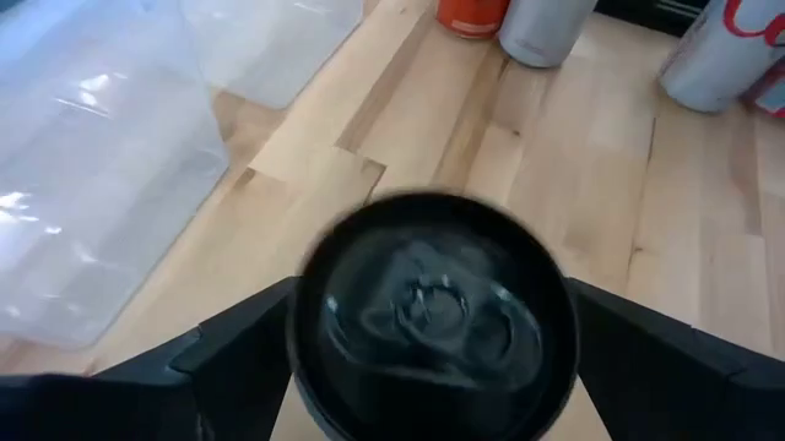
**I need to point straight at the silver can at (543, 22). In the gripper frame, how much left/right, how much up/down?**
Move the gripper 10.7 cm right and 10.0 cm up.

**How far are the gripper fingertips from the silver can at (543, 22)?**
The gap is 29.3 cm.

